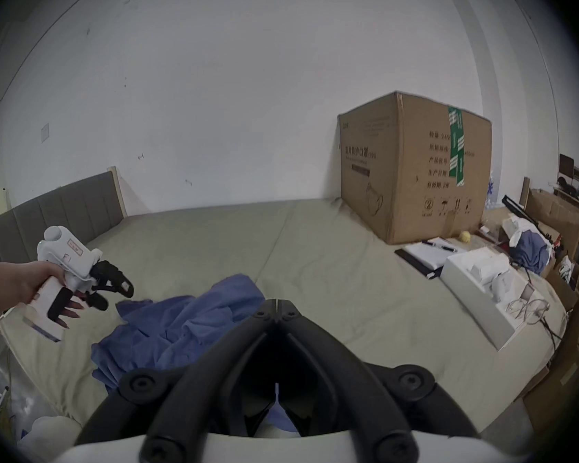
Give the depth of the spot at pixel [348, 105] relative to the camera. [m]

~0.939 meters.

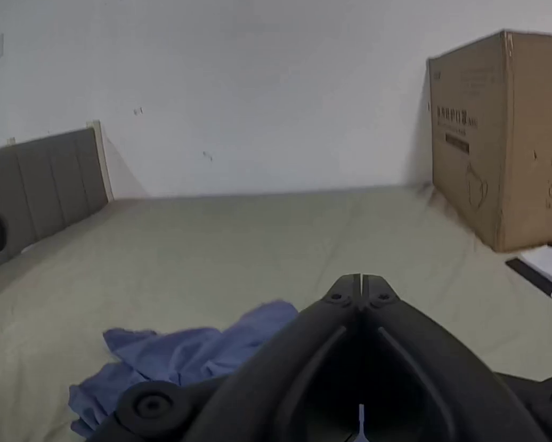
Give the depth of the spot at pixel [533, 64] relative to the camera. [m]

~0.386 meters.

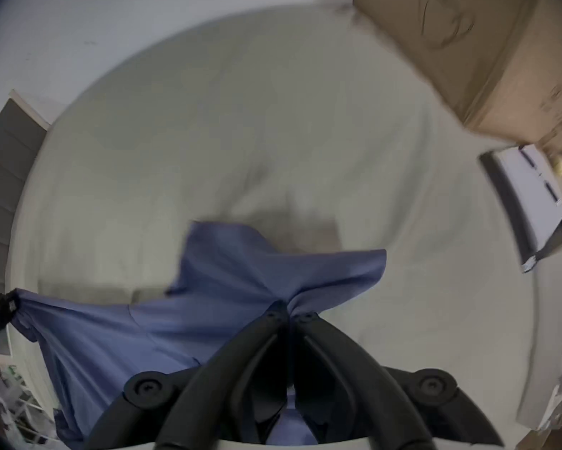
Give the depth of the spot at pixel [383, 172] relative to the camera. [m]

~0.176 meters.

